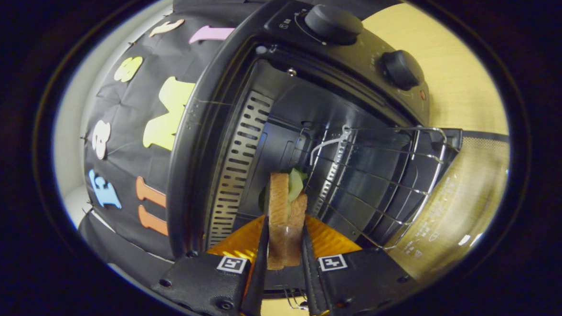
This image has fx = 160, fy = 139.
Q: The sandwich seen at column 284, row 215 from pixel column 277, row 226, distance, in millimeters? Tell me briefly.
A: 11 millimeters
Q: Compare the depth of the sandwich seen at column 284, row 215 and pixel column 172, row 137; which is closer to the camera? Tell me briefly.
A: Pretty sure it's the sandwich seen at column 284, row 215.
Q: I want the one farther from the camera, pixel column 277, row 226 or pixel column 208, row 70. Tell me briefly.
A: It's pixel column 277, row 226.
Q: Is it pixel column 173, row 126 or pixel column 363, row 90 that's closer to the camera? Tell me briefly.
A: Pixel column 363, row 90 is in front.
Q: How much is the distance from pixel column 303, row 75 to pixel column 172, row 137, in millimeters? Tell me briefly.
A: They're about 613 millimeters apart.
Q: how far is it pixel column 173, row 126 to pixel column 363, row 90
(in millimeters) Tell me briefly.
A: About 641 millimeters, straight-line.
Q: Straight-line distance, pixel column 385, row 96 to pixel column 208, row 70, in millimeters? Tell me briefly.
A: The distance is about 109 millimeters.
